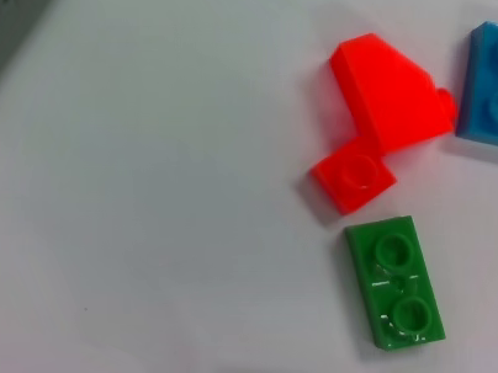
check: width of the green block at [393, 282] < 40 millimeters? yes
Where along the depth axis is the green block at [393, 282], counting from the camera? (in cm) around 19.1 centimeters
